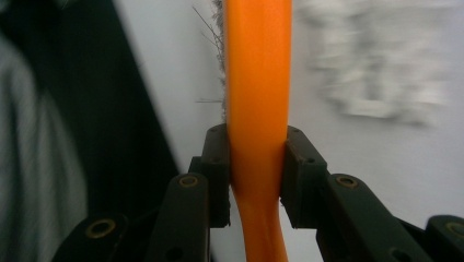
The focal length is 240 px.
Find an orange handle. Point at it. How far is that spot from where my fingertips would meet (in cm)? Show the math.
Where the fingertips would meet: at (250, 144), depth ≈ 11.2 cm
Orange handle: at (258, 19), depth ≈ 7.7 cm
Forward = object depth − fingertip depth = 7.7 − 11.2 = -3.5 cm
Right of the fingertips ≈ 0.0 cm
Down from the fingertips ≈ -4.3 cm
Distance = √(forward² + right² + down²) = √((-3.5)² + 0.0² + (-4.3)²) = 5.5 cm
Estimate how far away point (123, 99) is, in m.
0.273
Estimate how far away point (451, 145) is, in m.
0.179
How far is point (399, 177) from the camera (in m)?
0.179
